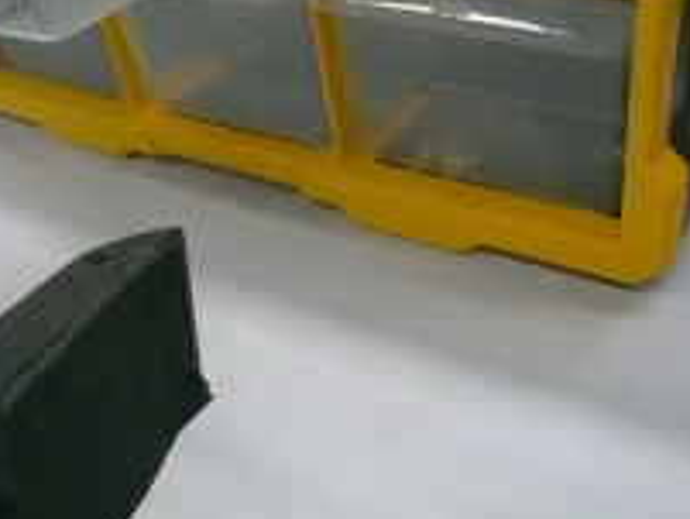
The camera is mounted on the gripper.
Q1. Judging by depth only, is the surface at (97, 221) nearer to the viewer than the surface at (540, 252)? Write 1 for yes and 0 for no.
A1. 0

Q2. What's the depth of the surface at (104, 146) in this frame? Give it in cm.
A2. 38.5

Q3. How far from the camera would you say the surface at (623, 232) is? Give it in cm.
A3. 23.4

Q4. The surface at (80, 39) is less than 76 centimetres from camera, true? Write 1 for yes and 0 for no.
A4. 1

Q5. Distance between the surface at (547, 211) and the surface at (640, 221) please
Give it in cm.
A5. 3.7

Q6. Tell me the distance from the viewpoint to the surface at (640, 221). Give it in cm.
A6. 22.7

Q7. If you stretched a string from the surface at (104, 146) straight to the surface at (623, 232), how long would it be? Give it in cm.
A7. 26.0

